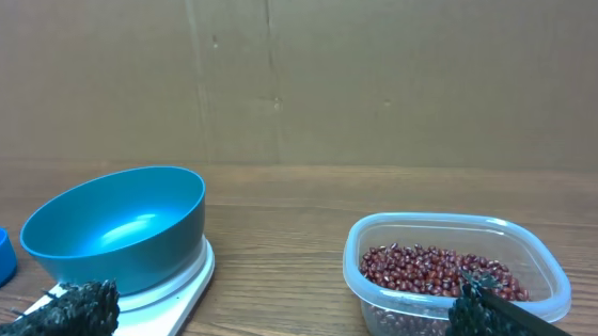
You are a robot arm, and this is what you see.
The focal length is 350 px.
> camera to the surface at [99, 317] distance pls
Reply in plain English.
The camera's distance to the surface at [99, 317] comes out to 8.3 centimeters.
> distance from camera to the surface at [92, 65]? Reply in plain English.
The surface at [92, 65] lies at roughly 66.0 centimeters from the camera.
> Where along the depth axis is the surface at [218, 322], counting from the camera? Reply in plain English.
Relative to the camera, the surface at [218, 322] sits at a depth of 32.1 centimeters.
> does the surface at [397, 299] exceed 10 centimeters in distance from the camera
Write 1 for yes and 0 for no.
1
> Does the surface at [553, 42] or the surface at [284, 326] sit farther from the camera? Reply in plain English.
When the surface at [553, 42] and the surface at [284, 326] are compared by camera distance, the farther is the surface at [553, 42].
